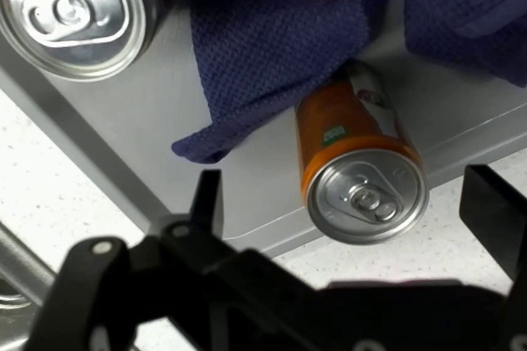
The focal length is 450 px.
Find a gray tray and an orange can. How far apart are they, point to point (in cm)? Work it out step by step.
Gray tray: pixel (472, 119), depth ≈ 29.3 cm
Orange can: pixel (364, 187), depth ≈ 19.5 cm
Difference across the image ≈ 10.0 cm
Depth difference = 29.3 − 19.5 = 9.8 cm
Straight-line distance = √(difference across the image² + depth difference²) = √(10.0² + 9.8²) = 14.0 cm
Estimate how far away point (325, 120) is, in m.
0.216
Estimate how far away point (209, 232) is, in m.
0.116
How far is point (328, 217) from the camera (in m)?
0.203
